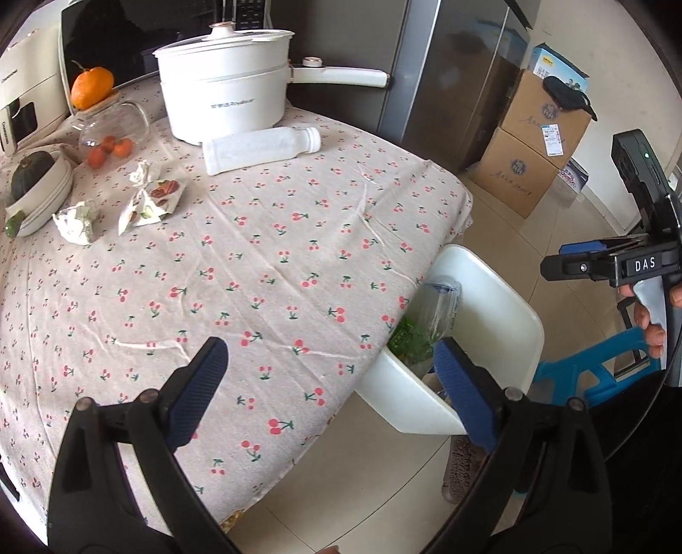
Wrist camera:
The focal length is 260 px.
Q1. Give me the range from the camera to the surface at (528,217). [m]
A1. It's about 0.913 meters away.

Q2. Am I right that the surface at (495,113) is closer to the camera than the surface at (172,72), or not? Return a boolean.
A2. False

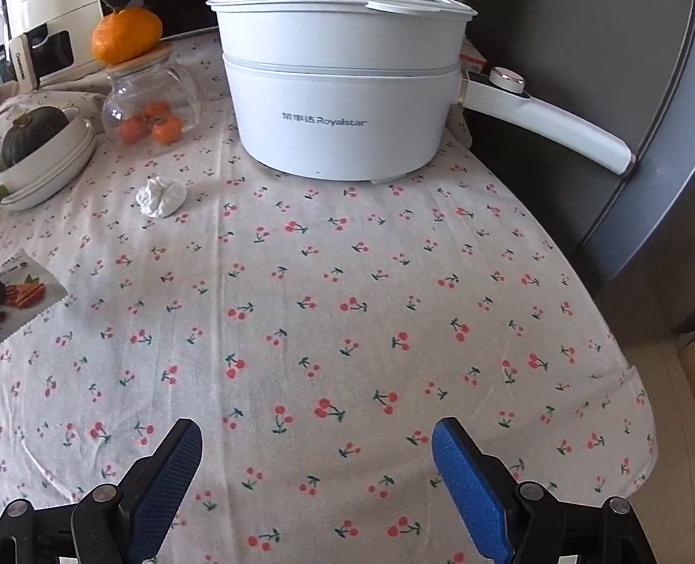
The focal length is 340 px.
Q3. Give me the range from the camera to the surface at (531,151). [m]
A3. It's about 0.465 meters away.

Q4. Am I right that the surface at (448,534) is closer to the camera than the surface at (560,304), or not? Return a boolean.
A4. True

